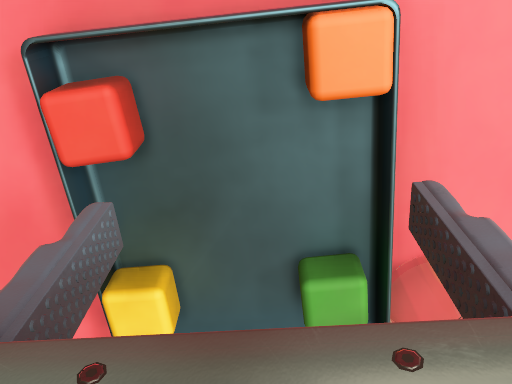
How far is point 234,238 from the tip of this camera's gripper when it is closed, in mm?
117

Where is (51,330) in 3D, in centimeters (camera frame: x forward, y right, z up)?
(11.3, -5.4, -3.6)

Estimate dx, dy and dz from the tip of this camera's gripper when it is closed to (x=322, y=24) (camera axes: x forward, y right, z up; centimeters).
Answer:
(2.8, 2.7, 8.3)

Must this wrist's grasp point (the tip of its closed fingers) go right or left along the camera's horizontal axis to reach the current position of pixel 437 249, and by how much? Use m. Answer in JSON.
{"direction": "right", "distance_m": 0.054}

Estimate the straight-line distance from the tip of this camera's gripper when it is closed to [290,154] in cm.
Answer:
9.6

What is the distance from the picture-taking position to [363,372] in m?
0.065

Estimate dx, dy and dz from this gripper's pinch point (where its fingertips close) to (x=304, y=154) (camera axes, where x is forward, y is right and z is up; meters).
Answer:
(0.089, 0.026, 0.031)

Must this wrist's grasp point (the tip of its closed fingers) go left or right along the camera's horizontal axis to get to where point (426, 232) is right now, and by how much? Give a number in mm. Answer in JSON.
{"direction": "right", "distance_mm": 55}

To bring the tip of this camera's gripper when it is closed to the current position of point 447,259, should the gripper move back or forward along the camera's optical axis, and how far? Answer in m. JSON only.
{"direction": "back", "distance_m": 0.038}

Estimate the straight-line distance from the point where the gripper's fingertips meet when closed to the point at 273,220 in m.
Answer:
0.109

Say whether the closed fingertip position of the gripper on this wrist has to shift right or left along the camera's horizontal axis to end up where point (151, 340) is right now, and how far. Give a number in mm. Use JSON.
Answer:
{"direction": "left", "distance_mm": 20}

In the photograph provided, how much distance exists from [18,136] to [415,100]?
0.231 meters

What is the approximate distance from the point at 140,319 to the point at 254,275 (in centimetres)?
7.8

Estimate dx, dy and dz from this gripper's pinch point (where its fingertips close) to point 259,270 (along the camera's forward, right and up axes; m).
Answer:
(0.125, 0.000, -0.044)

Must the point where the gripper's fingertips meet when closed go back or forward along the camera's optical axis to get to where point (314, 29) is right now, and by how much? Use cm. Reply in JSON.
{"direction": "forward", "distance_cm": 2.9}

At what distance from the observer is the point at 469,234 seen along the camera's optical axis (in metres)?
0.120

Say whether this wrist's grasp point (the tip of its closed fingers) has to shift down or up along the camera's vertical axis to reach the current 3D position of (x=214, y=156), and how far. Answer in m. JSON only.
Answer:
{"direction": "up", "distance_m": 0.030}

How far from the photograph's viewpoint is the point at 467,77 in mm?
235

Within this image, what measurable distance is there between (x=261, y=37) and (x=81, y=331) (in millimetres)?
245

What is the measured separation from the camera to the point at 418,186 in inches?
5.99
